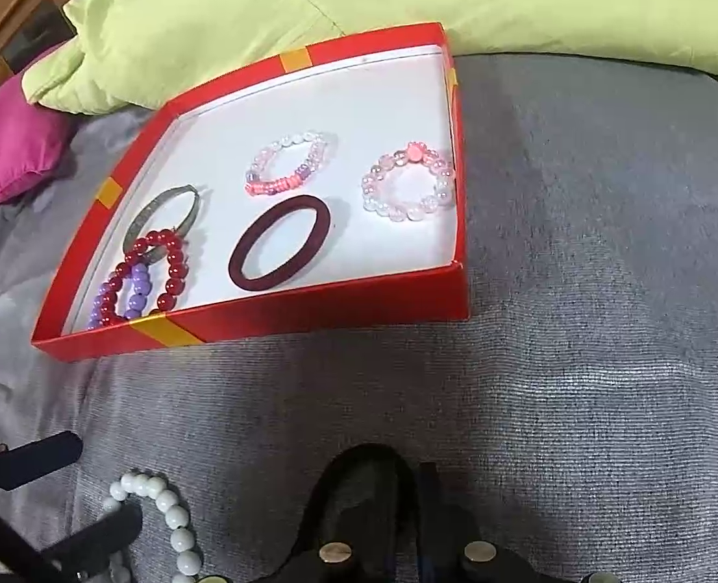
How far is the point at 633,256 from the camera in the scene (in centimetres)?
13.8

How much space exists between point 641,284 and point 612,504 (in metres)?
0.087

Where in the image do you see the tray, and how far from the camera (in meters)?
[328, 316], 0.147 meters

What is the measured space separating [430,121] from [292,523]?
21.4 centimetres

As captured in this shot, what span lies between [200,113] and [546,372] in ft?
1.237

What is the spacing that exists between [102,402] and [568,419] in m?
0.220

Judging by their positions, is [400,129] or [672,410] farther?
[400,129]

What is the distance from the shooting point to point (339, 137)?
230 millimetres

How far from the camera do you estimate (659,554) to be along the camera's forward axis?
0.247 ft

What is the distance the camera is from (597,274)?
5.40 inches

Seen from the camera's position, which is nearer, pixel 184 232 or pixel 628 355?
pixel 628 355

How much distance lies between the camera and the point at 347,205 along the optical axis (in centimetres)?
18.9

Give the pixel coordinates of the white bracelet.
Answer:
(166,535)

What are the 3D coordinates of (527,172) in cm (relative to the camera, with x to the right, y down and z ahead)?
(8.0, -6.2, 17.9)

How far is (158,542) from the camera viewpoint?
0.126 m

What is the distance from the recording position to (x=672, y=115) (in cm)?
19.3

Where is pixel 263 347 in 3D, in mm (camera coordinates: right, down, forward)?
(-40, 22, 161)

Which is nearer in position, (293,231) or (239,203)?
(293,231)

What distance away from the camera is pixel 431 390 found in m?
0.130
